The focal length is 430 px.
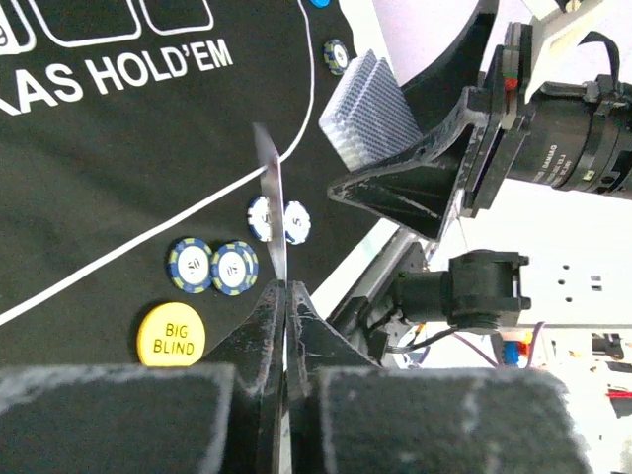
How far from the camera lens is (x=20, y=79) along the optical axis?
0.739 ft

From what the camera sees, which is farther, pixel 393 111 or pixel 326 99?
pixel 326 99

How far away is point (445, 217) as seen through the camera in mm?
255

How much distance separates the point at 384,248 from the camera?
0.558 metres

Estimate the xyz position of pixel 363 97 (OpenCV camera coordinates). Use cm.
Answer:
(2.8, -8.4, 25.7)

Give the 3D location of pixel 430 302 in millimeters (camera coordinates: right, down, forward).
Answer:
(132, 76, 502)

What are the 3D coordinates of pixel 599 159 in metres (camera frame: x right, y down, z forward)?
(0.146, -0.040, 0.226)

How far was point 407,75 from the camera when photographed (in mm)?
708

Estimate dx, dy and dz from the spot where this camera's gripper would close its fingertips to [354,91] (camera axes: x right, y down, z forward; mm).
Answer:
(33, -104, 104)

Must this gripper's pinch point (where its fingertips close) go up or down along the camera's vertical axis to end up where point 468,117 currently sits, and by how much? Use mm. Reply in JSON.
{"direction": "up", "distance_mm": 72}

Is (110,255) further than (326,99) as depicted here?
No

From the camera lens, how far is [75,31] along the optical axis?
0.836 feet

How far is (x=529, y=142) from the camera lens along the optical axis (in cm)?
23.1

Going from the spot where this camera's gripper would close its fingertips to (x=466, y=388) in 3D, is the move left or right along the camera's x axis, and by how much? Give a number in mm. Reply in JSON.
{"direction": "right", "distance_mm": 23}

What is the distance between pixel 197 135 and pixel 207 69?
0.202 ft

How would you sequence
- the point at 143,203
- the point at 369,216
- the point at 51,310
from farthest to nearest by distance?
the point at 369,216 → the point at 143,203 → the point at 51,310

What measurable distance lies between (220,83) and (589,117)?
0.866ft

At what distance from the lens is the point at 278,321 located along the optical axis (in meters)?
0.118

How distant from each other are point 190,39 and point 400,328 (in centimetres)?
39.0

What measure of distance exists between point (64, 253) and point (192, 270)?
88mm

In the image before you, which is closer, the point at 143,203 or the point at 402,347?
the point at 143,203

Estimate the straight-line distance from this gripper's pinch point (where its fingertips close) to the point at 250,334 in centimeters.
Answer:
5.6

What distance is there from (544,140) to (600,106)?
2.9cm

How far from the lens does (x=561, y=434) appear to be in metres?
0.031

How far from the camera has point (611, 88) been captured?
0.740 feet

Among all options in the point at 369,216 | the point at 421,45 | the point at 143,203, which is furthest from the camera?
the point at 421,45

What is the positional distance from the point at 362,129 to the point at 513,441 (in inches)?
9.43
